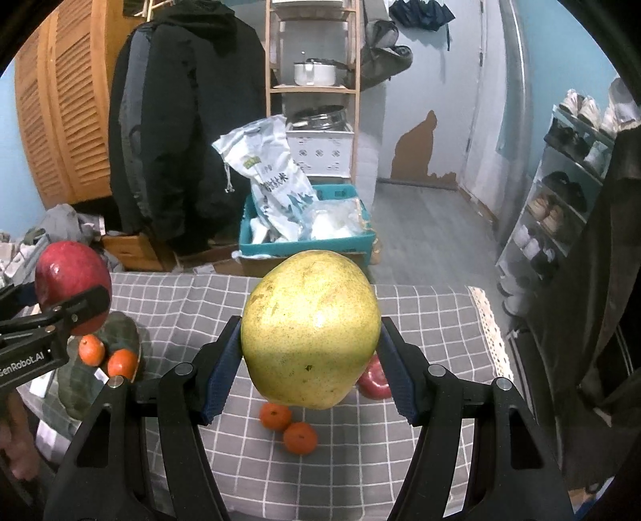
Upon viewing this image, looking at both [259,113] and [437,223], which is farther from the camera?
[437,223]

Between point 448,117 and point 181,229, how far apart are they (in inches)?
67.64

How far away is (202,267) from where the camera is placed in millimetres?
820

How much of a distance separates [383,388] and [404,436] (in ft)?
0.300

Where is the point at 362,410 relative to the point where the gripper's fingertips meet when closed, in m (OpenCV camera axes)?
(0.076, 0.188, 0.183)

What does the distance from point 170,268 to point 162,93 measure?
76.1 cm

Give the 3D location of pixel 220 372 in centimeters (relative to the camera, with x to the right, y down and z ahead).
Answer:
(-3.3, 4.1, 7.9)

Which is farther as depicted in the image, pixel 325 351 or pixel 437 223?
pixel 437 223

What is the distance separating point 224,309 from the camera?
16.95 inches

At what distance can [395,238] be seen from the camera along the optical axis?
1.203 metres

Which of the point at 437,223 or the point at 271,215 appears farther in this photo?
the point at 437,223

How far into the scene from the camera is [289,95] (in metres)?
0.893

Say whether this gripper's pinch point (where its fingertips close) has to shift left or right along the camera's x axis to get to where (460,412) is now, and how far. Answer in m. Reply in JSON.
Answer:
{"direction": "right", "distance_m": 0.043}

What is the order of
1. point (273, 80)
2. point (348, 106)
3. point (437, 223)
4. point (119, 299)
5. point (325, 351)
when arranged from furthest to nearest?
1. point (437, 223)
2. point (348, 106)
3. point (273, 80)
4. point (119, 299)
5. point (325, 351)

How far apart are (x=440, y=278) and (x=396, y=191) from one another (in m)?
0.811

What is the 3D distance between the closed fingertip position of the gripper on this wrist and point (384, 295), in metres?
0.344

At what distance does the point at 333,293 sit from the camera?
9.7 cm

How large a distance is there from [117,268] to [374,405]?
3.794ft

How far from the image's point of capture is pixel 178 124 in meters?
0.512

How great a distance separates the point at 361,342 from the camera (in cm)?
9.4

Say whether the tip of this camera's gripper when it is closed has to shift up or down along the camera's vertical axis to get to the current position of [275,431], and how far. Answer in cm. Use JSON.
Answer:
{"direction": "down", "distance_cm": 20.6}

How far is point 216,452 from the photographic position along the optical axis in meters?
0.246

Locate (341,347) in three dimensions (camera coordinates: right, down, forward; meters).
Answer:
(0.012, 0.034, 0.090)

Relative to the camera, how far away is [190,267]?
85.7 cm

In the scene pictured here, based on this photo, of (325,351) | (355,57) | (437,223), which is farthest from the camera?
(437,223)

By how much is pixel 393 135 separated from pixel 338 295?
1.678 metres

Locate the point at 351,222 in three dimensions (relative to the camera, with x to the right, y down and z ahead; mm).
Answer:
(109, -98, 643)
